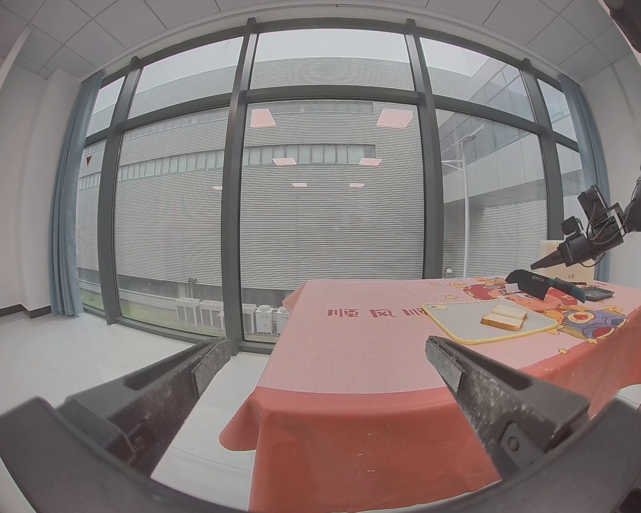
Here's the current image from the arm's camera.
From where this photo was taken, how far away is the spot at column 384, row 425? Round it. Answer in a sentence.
The spot at column 384, row 425 has a depth from the camera of 7 in.
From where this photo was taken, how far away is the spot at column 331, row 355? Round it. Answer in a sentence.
The spot at column 331, row 355 has a depth from the camera of 11 in.
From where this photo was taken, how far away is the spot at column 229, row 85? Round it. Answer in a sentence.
The spot at column 229, row 85 has a depth from the camera of 52 in.
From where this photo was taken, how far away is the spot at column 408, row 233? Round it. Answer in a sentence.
The spot at column 408, row 233 has a depth from the camera of 58 in.
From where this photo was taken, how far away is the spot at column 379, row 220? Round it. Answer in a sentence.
The spot at column 379, row 220 has a depth from the camera of 58 in.
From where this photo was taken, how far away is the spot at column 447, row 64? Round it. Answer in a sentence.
The spot at column 447, row 64 has a depth from the camera of 50 in.
